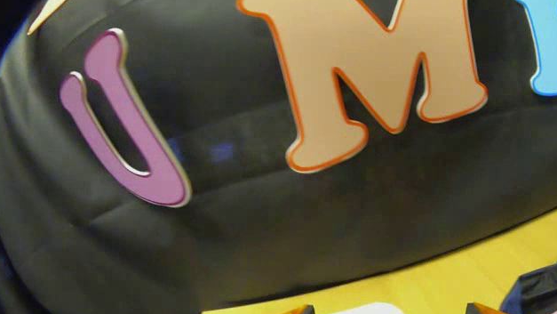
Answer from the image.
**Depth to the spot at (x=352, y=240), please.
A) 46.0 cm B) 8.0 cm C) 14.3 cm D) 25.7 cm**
A)

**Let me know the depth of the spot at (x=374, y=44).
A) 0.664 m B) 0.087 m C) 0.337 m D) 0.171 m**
C)

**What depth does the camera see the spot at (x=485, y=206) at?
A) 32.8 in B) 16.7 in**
B)

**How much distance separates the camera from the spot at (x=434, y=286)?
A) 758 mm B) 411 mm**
B)

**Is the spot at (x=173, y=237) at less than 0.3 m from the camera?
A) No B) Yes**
A)

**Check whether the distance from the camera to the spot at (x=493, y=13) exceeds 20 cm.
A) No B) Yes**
B)

